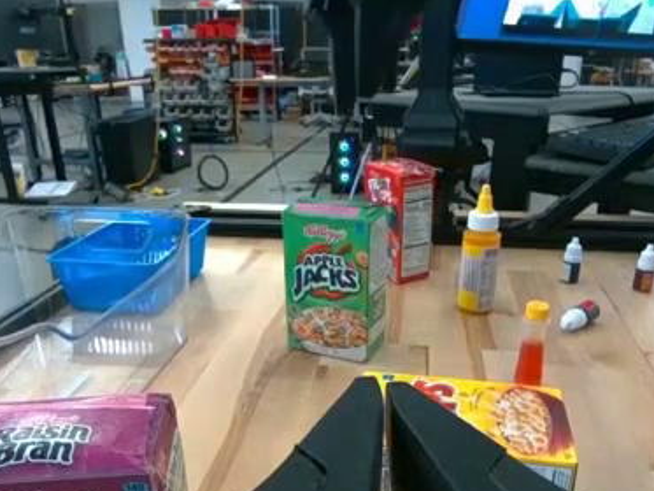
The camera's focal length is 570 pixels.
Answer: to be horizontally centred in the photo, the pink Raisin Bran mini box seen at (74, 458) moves right.
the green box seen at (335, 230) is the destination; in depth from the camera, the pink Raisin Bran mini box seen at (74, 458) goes farther
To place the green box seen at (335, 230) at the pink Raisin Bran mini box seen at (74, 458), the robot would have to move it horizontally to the left in the image.
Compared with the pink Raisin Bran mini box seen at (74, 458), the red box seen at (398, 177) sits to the right in the photo.
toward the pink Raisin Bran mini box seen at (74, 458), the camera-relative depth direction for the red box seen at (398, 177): closer
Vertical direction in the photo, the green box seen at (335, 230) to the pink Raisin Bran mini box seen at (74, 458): down.
